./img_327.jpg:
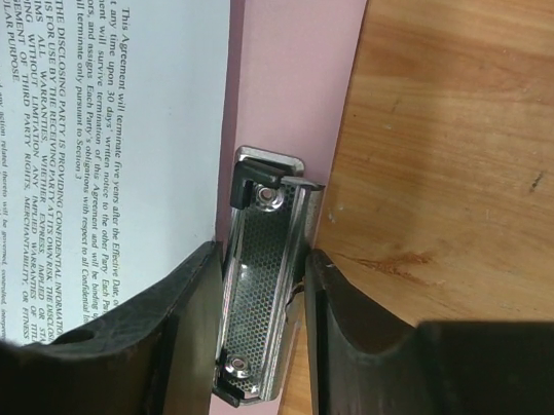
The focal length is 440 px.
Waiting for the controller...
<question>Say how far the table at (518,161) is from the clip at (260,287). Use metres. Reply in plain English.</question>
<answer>Just about 0.088 m.</answer>
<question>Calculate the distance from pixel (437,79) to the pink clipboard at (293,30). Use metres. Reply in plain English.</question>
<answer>Around 0.042 m, point to point.</answer>
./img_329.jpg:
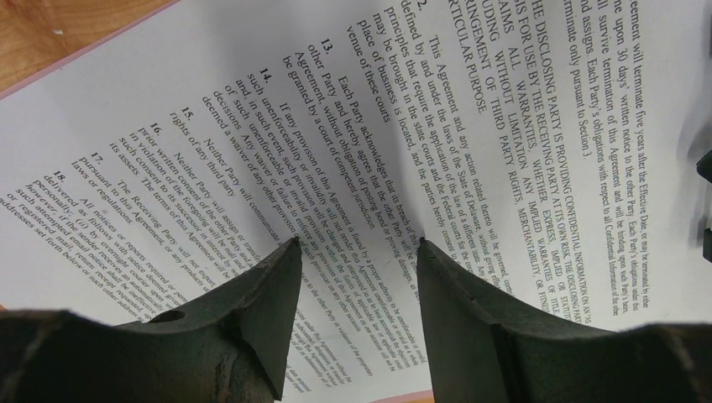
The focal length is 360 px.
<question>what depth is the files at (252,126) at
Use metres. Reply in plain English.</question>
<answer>It's roughly 0.117 m from the lens.</answer>
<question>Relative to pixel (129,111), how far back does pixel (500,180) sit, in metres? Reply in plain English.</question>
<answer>0.023 m, approximately.</answer>
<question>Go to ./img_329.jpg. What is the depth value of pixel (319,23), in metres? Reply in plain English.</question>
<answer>About 0.104 m from the camera.</answer>
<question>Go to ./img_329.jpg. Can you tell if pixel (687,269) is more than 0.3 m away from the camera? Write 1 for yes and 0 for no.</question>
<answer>0</answer>
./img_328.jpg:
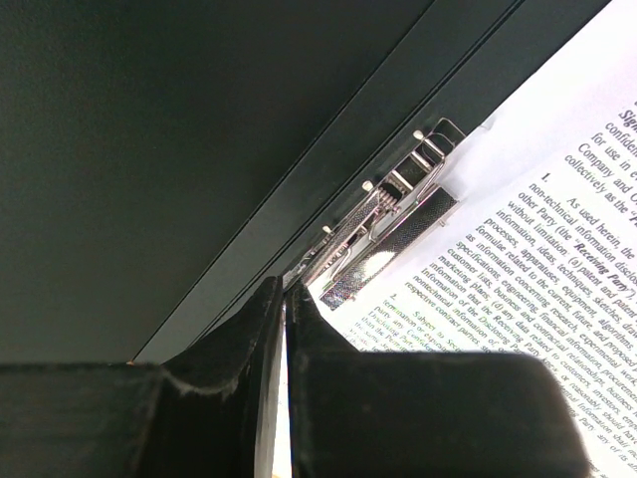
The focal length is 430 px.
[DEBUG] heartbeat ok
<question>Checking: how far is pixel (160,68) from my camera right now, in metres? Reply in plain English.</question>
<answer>Depth: 0.155 m.</answer>
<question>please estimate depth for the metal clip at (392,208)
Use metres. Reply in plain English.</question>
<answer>Roughly 0.157 m.</answer>
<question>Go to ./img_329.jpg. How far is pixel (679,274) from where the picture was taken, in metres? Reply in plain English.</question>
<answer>0.164 m from the camera.</answer>
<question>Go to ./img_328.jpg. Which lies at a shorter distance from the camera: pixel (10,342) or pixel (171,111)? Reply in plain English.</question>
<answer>It's pixel (171,111).</answer>
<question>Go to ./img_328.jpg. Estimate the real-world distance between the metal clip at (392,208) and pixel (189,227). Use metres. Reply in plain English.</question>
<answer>approx 0.089 m</answer>
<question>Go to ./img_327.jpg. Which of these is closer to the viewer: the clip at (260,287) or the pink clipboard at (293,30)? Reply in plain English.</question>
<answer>I'd say the pink clipboard.</answer>
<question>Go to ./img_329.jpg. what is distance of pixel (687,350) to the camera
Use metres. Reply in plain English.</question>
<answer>Roughly 0.033 m from the viewpoint.</answer>
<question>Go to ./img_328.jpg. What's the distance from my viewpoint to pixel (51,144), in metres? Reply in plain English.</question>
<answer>Somewhere near 0.181 m.</answer>
